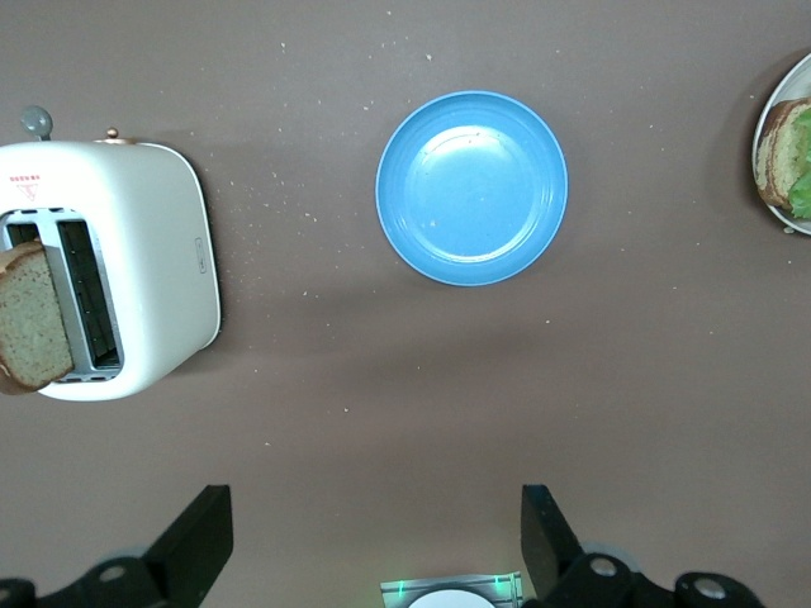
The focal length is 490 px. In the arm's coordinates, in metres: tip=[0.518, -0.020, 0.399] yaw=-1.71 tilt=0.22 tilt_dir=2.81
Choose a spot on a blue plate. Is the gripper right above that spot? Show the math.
Blue plate: at (472, 186)
Where the gripper would land: (415, 257)
Offset right in the image ≈ 0.061 m
Offset up in the image ≈ 0.074 m
Image right, in the arm's axes = (cos(yaw), sin(yaw)) = (cos(-1.71), sin(-1.71)) = (-0.139, -0.990)
Image up, in the arm's axes = (-sin(yaw), cos(yaw)) = (0.990, -0.139)
Move = offset right · image right + offset up · image up = 0.061 · (-0.139, -0.990) + 0.074 · (0.990, -0.139) = (0.065, -0.071) m
Goal = tip + move = (0.518, -0.020) + (0.065, -0.071) = (0.583, -0.091) m
Distance to move = √(0.065² + (-0.071)²) = 0.096 m
Lined up (within 0.02 m)? 0.096 ≥ 0.02, so no
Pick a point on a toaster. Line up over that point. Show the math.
Toaster: at (146, 285)
Where the gripper would land: (415, 257)
Offset right in the image ≈ -0.227 m
Offset up in the image ≈ 0.006 m, after correcting for the viewing angle (in raw pixels, the point is below the landing spot)
Image right, in the arm's axes = (cos(yaw), sin(yaw)) = (cos(-1.71), sin(-1.71)) = (-0.139, -0.990)
Image up, in the arm's axes = (-sin(yaw), cos(yaw)) = (0.990, -0.139)
Move = offset right · image right + offset up · image up = -0.227 · (-0.139, -0.990) + 0.006 · (0.990, -0.139) = (0.037, 0.224) m
Goal = tip + move = (0.518, -0.020) + (0.037, 0.224) = (0.555, 0.204) m
Distance to move = √(0.037² + 0.224²) = 0.227 m
Lined up already (within 0.02 m)? 0.227 ≥ 0.02, so no
